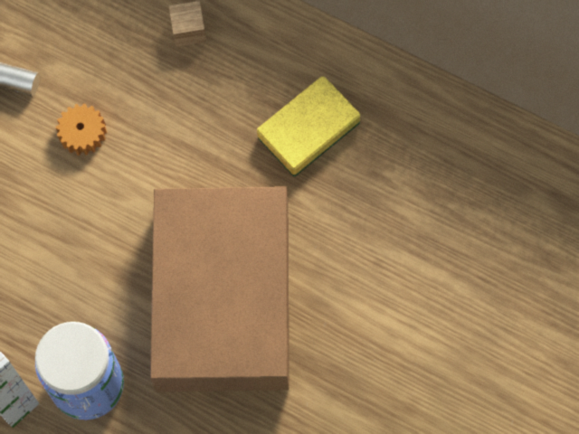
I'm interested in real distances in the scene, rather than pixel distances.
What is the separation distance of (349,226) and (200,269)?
0.586ft

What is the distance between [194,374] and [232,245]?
143 millimetres

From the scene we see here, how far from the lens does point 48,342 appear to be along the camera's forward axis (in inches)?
73.84

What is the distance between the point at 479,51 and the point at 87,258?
57.6 centimetres

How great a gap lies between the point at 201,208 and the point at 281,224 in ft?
0.284

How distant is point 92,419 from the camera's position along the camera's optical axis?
6.446 ft

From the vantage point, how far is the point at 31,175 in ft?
6.759

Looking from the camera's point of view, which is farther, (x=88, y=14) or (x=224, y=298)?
(x=88, y=14)

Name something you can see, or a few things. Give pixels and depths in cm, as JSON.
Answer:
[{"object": "block", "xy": [187, 23], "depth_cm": 207.4}, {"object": "jar", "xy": [79, 371], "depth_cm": 186.5}]

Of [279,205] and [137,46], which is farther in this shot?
[137,46]

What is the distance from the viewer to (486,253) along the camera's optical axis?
201.4 centimetres

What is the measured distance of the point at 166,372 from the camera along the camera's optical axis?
1.923 m

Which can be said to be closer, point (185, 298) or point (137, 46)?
point (185, 298)

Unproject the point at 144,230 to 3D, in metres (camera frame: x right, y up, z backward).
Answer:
(-0.157, -0.014, -2.036)

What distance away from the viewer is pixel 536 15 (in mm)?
2125

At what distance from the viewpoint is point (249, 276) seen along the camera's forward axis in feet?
6.404

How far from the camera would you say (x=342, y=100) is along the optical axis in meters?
2.049

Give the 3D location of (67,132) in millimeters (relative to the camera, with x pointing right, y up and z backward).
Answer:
(-242, 92, -2053)
